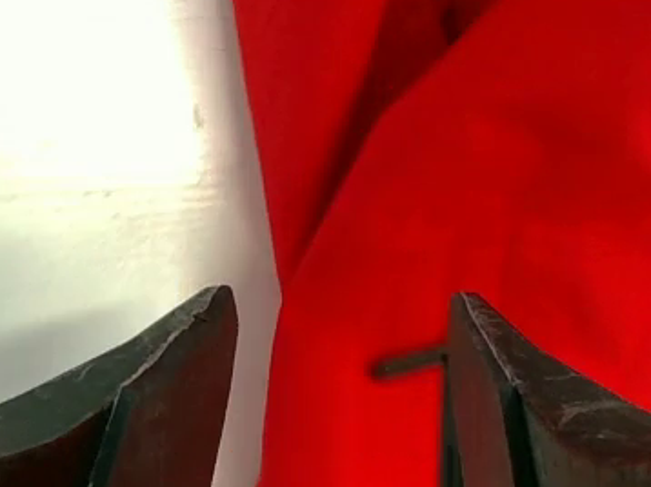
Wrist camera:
Question: Does the gap between the lens and the point at (x=219, y=9) exceed 40 cm?
A. Yes
B. No
Answer: B

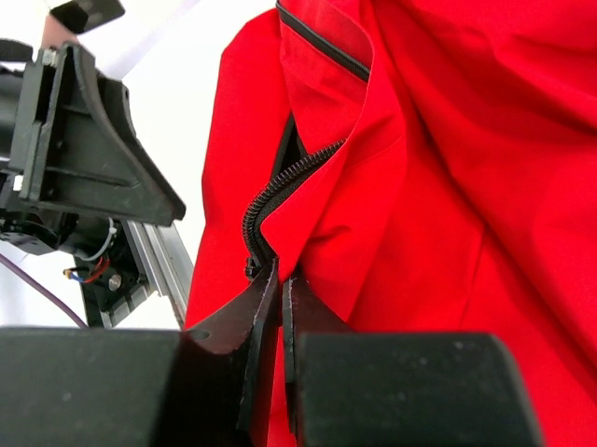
Question: Does the gap between the lens and the point at (x=400, y=96) exceed 40 cm?
A. Yes
B. No
Answer: B

